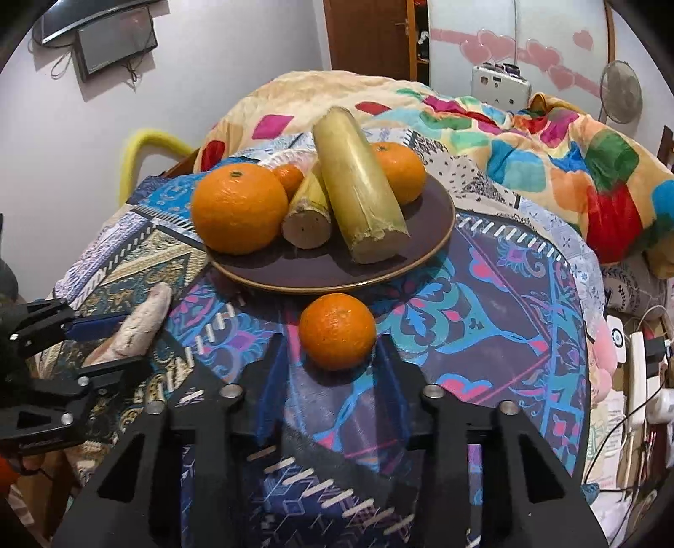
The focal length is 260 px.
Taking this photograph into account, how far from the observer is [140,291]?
6.95 inches

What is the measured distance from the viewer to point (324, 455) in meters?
0.097

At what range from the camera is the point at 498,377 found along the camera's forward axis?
0.108 metres

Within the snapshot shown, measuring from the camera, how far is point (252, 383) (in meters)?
0.083

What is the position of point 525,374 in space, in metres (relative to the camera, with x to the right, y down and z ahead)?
(0.106, 0.051, 0.104)

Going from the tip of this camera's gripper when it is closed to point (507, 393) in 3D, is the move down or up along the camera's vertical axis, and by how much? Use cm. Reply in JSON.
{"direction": "down", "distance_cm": 2.2}

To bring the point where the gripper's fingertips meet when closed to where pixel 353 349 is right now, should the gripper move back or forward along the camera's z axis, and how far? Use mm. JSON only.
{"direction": "back", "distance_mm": 19}

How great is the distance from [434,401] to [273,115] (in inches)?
25.09

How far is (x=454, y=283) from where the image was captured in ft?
0.494

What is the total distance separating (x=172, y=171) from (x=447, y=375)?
773 mm

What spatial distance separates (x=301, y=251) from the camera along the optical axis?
176 millimetres

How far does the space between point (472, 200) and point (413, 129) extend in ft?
0.748

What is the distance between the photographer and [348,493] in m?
0.084

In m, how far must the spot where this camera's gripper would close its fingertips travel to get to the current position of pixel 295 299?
0.042

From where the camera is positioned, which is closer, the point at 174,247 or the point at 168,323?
the point at 168,323

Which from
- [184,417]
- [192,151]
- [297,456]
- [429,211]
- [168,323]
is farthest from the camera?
[192,151]

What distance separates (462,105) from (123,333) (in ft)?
3.337

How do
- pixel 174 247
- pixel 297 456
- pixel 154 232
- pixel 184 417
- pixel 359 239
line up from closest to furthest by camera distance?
pixel 184 417, pixel 297 456, pixel 359 239, pixel 174 247, pixel 154 232

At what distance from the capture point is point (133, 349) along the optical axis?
0.123 meters

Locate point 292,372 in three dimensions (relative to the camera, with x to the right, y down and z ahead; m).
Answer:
(-0.019, 0.047, 0.126)

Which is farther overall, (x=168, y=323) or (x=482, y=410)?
(x=168, y=323)

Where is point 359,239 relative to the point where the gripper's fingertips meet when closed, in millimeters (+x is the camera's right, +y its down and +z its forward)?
(15, -57, 4)

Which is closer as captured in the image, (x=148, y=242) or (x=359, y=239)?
(x=359, y=239)

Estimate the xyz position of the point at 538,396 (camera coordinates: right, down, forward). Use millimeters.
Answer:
(111, 62, 93)

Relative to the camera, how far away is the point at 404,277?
0.159 metres

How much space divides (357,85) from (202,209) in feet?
2.568

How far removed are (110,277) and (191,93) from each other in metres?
1.426
